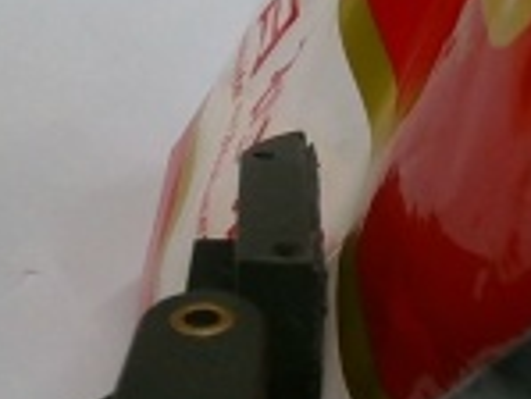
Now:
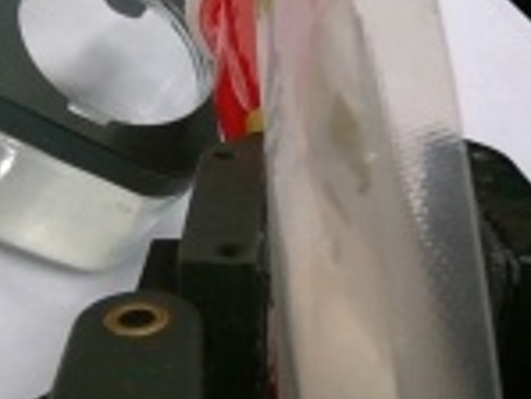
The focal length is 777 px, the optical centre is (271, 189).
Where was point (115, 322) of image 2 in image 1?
on the gripper
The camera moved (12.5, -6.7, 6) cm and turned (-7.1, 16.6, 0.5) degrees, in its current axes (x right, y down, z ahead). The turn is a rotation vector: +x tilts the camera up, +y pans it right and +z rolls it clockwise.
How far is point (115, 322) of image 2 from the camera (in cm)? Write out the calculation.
In image 1: it moves with the camera, so can't triangulate
Estimated depth ≈ 7.6 cm
